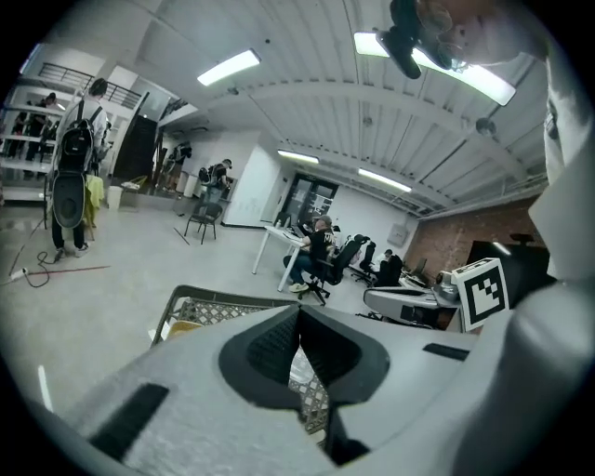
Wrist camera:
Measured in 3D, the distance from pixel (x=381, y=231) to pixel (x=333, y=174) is 259 cm.
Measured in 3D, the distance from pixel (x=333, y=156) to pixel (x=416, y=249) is 359 cm.
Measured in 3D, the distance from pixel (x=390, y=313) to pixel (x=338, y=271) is 191 cm.
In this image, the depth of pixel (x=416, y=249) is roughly 342 cm.
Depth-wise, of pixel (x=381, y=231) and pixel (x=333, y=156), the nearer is pixel (x=333, y=156).
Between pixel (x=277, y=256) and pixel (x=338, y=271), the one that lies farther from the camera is pixel (x=277, y=256).
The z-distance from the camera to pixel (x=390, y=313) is 16 cm.
